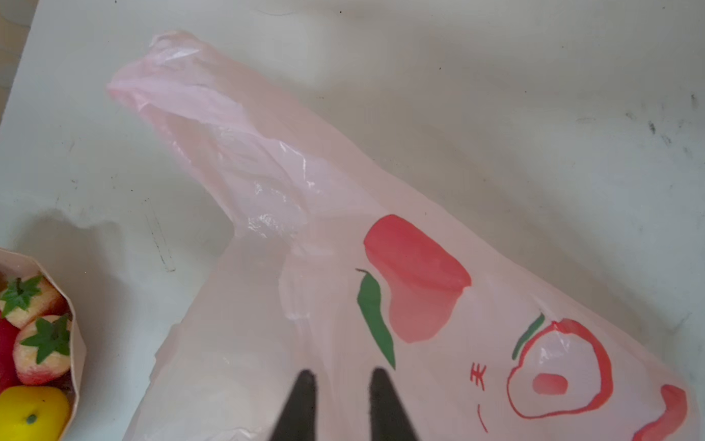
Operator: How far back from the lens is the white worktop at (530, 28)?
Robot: 33.4 centimeters.
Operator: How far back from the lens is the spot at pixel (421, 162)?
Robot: 34.1 centimeters.
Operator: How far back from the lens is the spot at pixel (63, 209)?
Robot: 41.5 centimeters.
